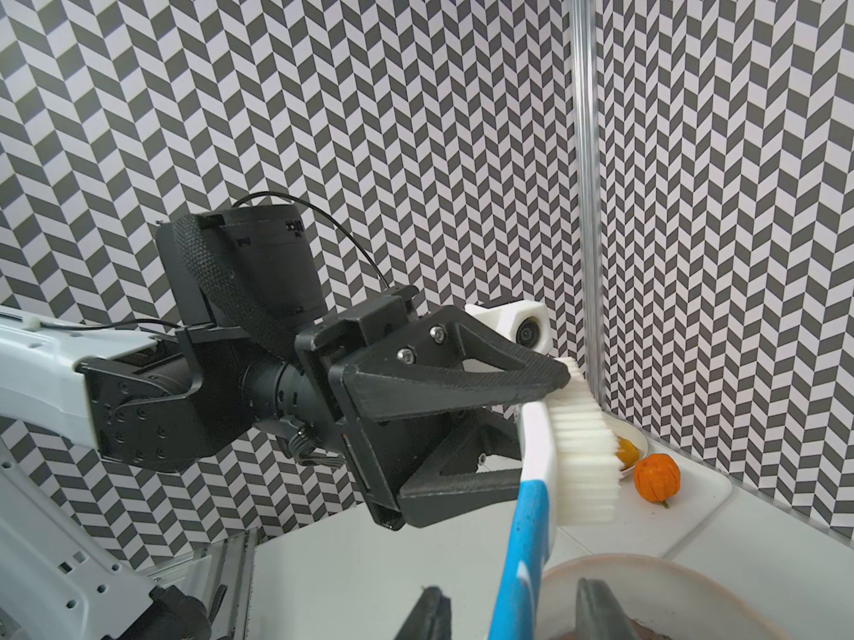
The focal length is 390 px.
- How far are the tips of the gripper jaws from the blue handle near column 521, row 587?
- 14 millimeters
